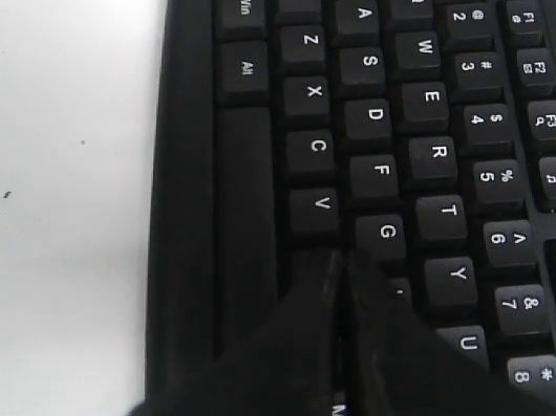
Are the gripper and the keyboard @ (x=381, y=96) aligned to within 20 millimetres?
no
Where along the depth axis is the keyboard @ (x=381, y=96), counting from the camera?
171 millimetres
